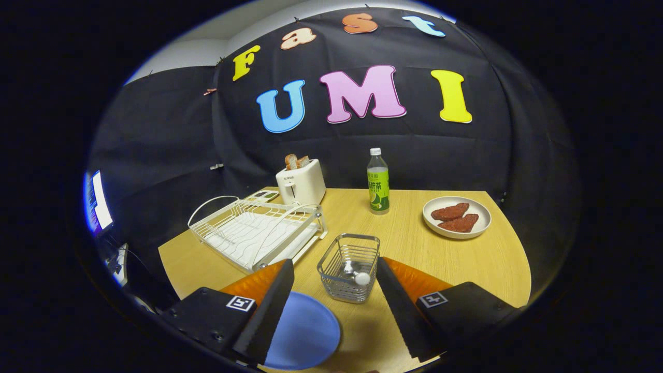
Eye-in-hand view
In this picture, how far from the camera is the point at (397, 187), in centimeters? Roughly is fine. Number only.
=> 71
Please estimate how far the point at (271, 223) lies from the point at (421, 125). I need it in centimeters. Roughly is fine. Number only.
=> 70
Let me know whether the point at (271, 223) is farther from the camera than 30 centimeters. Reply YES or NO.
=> YES
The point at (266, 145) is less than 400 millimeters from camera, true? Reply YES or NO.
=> NO
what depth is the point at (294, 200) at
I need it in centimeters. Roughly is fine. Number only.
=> 54
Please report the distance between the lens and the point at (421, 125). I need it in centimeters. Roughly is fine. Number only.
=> 57
